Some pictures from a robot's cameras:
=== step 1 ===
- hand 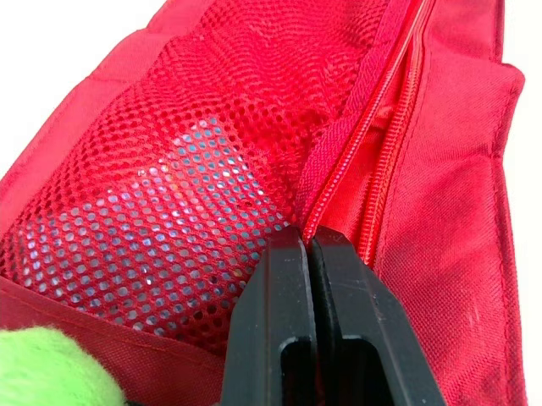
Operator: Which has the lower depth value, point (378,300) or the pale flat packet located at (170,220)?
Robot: point (378,300)
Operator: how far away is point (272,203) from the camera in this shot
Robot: 4.0 inches
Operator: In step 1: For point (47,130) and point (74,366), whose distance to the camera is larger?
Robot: point (47,130)
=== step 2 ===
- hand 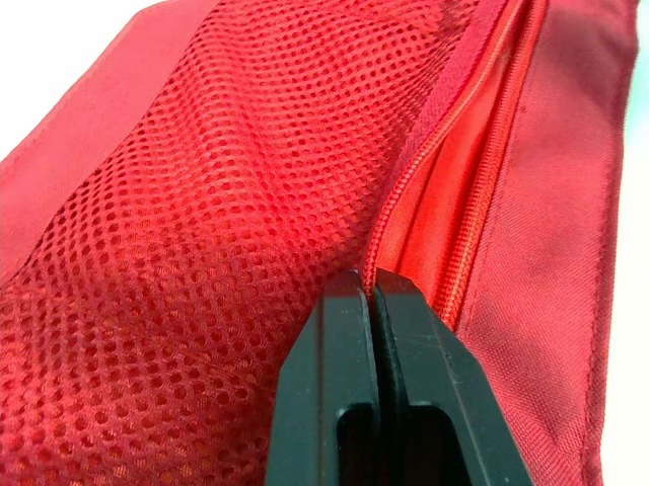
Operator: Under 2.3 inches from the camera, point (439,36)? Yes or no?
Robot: no
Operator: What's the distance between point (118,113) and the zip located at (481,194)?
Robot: 4.6 inches
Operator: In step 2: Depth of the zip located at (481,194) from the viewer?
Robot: 4.2 inches
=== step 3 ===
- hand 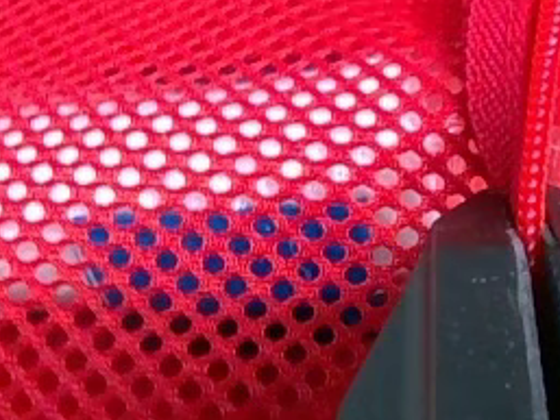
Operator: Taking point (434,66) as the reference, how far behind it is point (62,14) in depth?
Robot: 1.1 inches
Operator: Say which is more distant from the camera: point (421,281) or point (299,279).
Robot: point (299,279)
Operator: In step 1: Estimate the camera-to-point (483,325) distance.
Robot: 3.2 inches
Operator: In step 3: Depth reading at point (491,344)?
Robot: 2.5 inches
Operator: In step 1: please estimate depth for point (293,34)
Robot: 5.4 inches
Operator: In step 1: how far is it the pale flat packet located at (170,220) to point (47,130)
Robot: 2.8 inches
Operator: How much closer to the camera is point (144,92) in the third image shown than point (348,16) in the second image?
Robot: 0.9 inches
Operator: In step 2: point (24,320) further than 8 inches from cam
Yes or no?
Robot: no
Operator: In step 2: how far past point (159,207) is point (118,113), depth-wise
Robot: 1.1 inches
